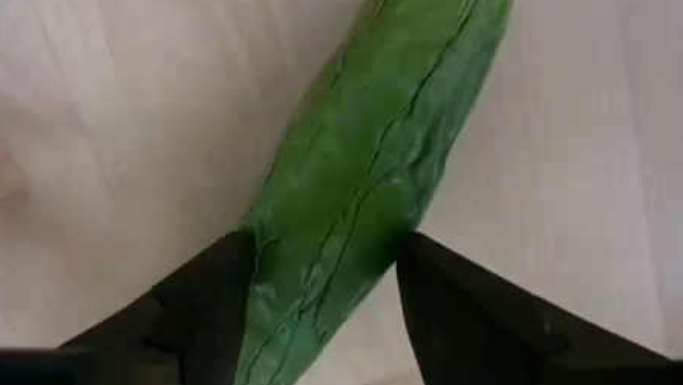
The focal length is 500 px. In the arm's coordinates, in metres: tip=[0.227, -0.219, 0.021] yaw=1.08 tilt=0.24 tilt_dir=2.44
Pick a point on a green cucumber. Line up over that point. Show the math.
Green cucumber: pixel (374, 154)
Where the gripper would land: (324, 260)
Error right in the image ≈ 0.007 m
Error up in the image ≈ 0.024 m
Image right, in the arm's axes = (cos(yaw), sin(yaw)) = (cos(1.08), sin(1.08)) = (0.471, 0.882)
Image up, in the arm's axes = (-sin(yaw), cos(yaw)) = (-0.882, 0.471)
Move = error right × image right + error up × image up = 0.007 × (0.471, 0.882) + 0.024 × (-0.882, 0.471) = (-0.018, 0.017) m
Goal = tip + move = (0.227, -0.219) + (-0.018, 0.017) = (0.209, -0.202) m
Distance to move = √((-0.018)² + 0.017²) = 0.025 m
Lined up to begin with (within 0.02 m)? 0.025 ≥ 0.02, so no
